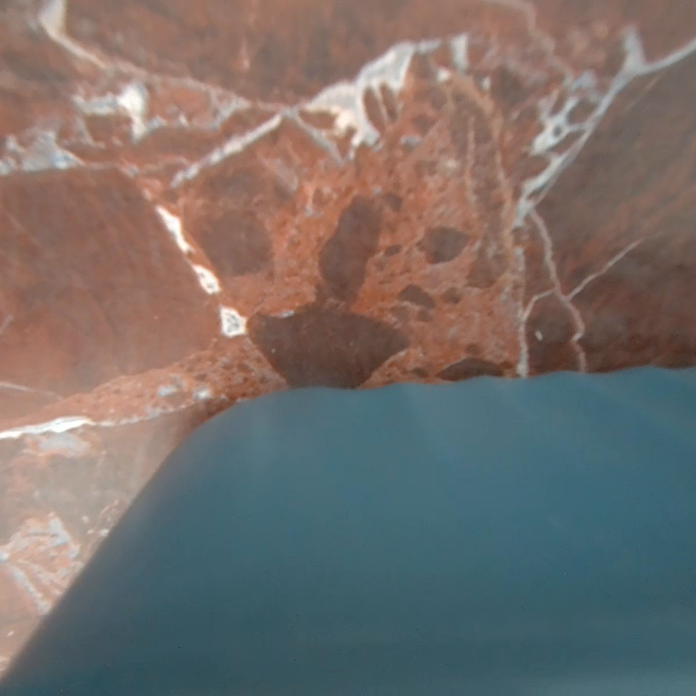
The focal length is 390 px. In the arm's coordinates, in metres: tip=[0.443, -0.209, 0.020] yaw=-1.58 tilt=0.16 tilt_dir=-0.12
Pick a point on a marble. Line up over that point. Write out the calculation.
Marble: at (114, 216)
Where the gripper would land: (322, 544)
Error right in the picture ~ -0.040 m
Error up in the picture ~ 0.077 m
Picture right, in the arm's axes = (cos(yaw), sin(yaw)) = (cos(-1.58), sin(-1.58)) = (-0.009, -1.000)
Picture up, in the arm's axes = (-sin(yaw), cos(yaw)) = (1.000, -0.009)
Move = error right * picture right + error up * picture up = -0.040 * (-0.009, -1.000) + 0.077 * (1.000, -0.009) = (0.077, 0.039) m
Goal = tip + move = (0.443, -0.209) + (0.077, 0.039) = (0.520, -0.170) m
Length of the move = sqrt(0.077**2 + 0.039**2) = 0.086 m
Lined up before moving (within 0.02 m)? 0.086 >= 0.02, so no
